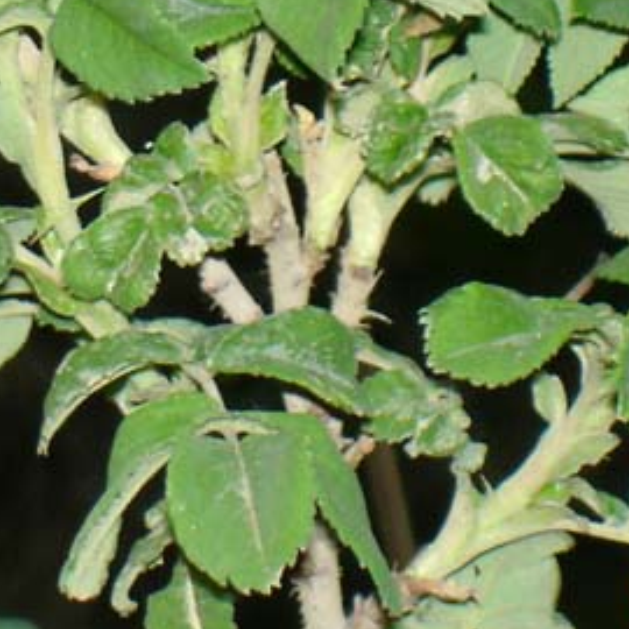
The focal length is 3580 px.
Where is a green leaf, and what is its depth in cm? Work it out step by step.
Position in the image: (129, 483)
Edge pixels: (66, 595), (187, 392)
Apparent span = √((187 - 66)² + (595 - 392)²) = 236 px
Physical span ≈ 2.5 cm
Distance from the camera = focal length × physical span / apparent span = 3580 × 2.5 / 236 = 37.9 cm
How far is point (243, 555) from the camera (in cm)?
36.7
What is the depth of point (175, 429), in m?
0.385
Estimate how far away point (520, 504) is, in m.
0.418
